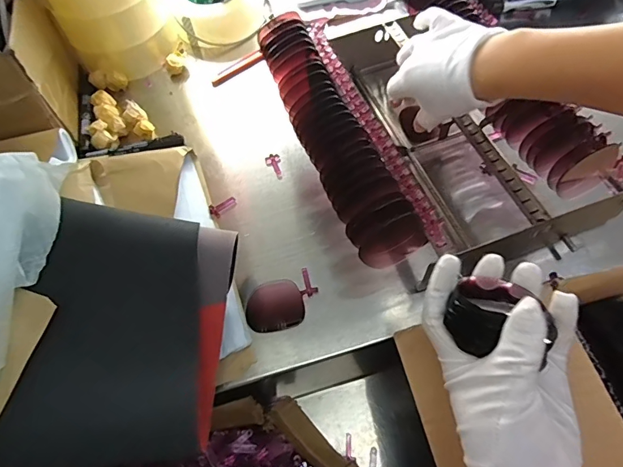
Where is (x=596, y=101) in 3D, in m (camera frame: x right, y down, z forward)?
(0.192, -0.089, 0.287)

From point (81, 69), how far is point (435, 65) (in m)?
0.48

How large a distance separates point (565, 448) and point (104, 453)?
30.9 centimetres

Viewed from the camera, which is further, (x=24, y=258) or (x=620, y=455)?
(x=24, y=258)

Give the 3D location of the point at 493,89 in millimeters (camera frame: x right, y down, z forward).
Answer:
(139, -110, 325)

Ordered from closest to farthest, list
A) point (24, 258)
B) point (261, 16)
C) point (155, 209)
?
point (24, 258), point (155, 209), point (261, 16)

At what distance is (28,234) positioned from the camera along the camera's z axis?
0.34 meters

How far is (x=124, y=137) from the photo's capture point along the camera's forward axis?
1.688 feet

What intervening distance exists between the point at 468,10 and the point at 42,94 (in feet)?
1.48

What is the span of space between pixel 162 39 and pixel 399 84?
35.9 centimetres

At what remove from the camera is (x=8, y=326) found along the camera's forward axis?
306 millimetres

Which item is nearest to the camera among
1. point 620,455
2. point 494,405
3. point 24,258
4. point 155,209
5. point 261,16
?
point 494,405

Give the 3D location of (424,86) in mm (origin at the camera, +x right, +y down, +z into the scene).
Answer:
(99, -129, 373)

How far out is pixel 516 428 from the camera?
23.4 centimetres

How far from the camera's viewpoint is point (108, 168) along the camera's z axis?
461mm

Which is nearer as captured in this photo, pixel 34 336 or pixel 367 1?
pixel 34 336

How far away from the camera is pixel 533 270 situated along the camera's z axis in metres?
0.29

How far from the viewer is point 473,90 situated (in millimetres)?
338

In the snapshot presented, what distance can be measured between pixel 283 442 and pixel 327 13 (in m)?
0.55

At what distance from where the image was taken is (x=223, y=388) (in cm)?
36.0

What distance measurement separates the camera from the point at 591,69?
0.28m

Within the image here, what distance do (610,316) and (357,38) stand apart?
0.41m

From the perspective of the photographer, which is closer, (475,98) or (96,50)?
(475,98)
